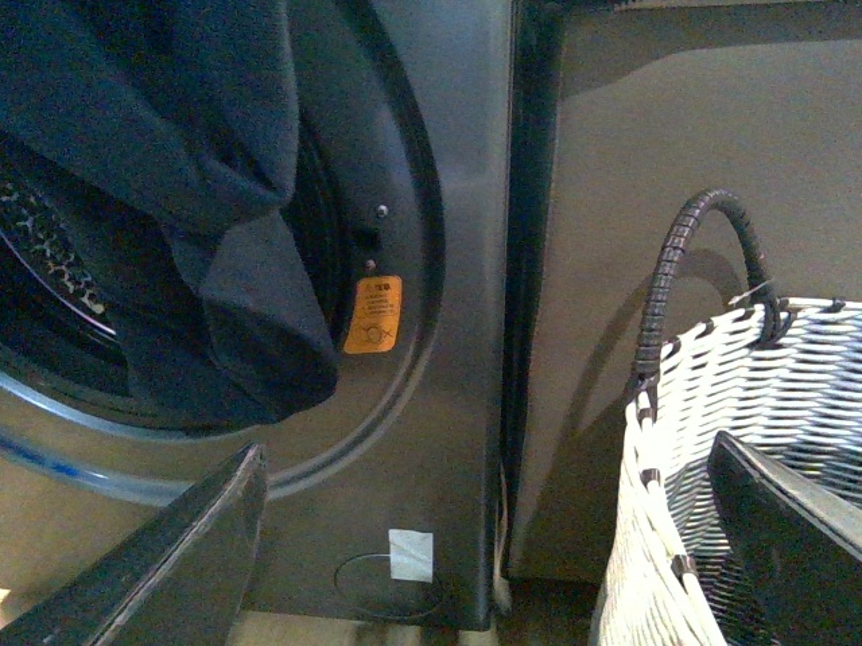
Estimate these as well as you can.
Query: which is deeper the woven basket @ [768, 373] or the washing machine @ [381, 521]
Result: The washing machine sits farther back.
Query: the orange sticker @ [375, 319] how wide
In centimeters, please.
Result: Looks like 3.2 cm.
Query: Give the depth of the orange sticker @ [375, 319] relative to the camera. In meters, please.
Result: I'd estimate 0.373 m.
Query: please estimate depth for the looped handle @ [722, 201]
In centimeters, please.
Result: 27.4 cm.
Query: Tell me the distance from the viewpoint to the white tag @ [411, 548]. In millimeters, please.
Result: It's 503 mm away.
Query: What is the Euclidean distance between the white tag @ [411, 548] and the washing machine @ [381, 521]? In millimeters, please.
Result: They're about 46 mm apart.
